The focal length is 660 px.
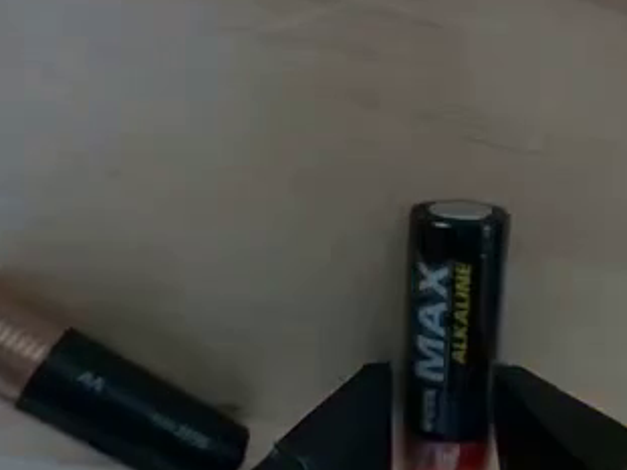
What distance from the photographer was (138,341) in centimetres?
10.4

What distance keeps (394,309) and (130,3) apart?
0.056 metres

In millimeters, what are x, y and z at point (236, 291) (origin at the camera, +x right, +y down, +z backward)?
(-11, 9, -101)

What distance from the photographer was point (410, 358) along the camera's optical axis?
93mm

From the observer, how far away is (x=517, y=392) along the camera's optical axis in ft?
0.289

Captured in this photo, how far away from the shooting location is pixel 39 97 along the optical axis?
0.095 m

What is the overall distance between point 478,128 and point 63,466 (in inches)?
3.43

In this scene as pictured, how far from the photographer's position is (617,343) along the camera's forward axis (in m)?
0.098

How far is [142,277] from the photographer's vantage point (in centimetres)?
10.1

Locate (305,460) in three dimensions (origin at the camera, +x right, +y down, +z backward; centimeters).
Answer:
(-0.1, 2.4, -6.8)

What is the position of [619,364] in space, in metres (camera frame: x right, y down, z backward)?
(0.049, 0.021, -0.099)

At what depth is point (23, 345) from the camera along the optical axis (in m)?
0.095

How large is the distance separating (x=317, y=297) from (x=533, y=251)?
3.3 centimetres

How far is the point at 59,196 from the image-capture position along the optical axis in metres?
0.099

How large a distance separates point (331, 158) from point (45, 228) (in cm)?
4.3

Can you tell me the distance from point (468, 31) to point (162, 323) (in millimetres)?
62

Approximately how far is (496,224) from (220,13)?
0.046 m

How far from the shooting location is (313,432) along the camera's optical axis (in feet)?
0.247
